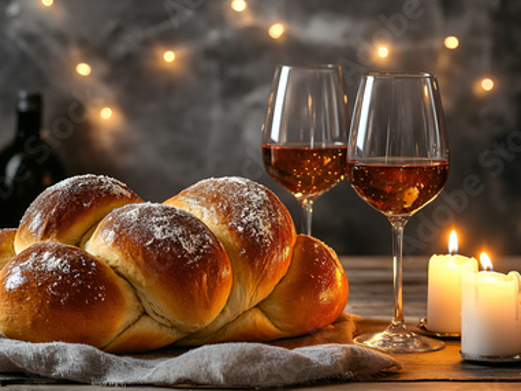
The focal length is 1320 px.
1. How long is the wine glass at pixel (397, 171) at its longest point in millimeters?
Around 229 millimeters.
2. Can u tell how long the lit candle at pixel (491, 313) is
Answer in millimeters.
Around 81 millimeters.
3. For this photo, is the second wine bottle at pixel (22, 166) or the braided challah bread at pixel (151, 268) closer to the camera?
The braided challah bread.
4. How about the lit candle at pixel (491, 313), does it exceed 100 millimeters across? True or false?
False.
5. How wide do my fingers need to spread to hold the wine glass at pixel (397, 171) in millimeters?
Around 81 millimeters.
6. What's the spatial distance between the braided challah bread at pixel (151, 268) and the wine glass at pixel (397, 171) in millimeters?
Around 218 millimeters.
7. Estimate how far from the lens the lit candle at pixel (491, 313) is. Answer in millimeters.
Around 1062 millimeters.
